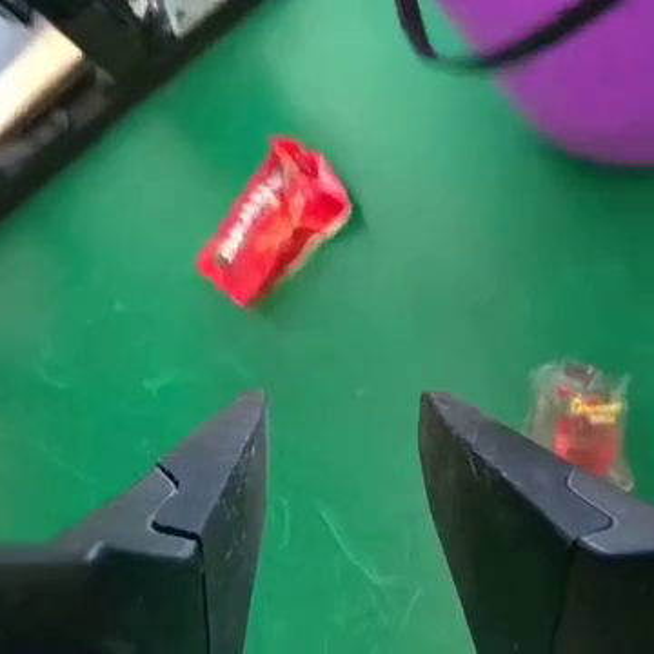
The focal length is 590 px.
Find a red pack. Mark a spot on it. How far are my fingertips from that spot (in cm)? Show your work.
Where the fingertips would meet: at (360, 423), depth ≈ 10.9 cm
Red pack: at (291, 211), depth ≈ 27.2 cm
Forward = object depth - fingertip depth = 27.2 - 10.9 = 16.3 cm
Right of the fingertips ≈ -1.6 cm
Down from the fingertips ≈ -6.9 cm
Total distance = √(forward² + right² + down²) = √(16.3² + (-1.6)² + (-6.9)²) = 17.8 cm
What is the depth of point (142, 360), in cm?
31.2
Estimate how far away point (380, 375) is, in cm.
23.6
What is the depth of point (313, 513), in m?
0.23
